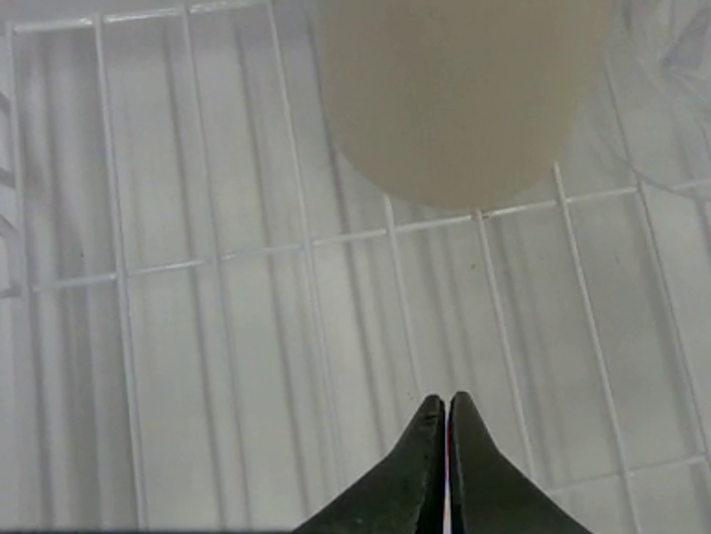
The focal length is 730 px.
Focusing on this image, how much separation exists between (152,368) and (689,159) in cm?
20.8

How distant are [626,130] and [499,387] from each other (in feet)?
0.363

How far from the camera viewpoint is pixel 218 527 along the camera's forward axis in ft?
0.764

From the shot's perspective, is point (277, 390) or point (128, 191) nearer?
point (277, 390)

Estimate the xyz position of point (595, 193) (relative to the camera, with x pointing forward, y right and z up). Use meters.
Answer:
(0.261, 0.089, 0.027)

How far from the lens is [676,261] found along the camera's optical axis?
0.252 m

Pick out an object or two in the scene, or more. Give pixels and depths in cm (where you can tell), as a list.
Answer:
- rack (183,337): 25.2 cm
- beige cup (475,28)

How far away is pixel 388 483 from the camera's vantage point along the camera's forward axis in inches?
3.77

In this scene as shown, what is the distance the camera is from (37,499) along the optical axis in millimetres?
238

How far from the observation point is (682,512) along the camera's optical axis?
22.6cm

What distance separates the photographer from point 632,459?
23.2cm

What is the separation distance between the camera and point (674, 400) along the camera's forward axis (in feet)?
0.778

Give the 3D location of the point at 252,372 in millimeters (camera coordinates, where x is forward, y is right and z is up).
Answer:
(247, -34, -36)

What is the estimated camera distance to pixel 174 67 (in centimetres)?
28.3

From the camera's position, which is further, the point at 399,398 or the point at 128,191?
the point at 128,191

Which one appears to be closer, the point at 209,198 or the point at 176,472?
the point at 176,472

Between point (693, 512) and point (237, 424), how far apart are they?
156 mm

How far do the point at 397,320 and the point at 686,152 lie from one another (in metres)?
0.127
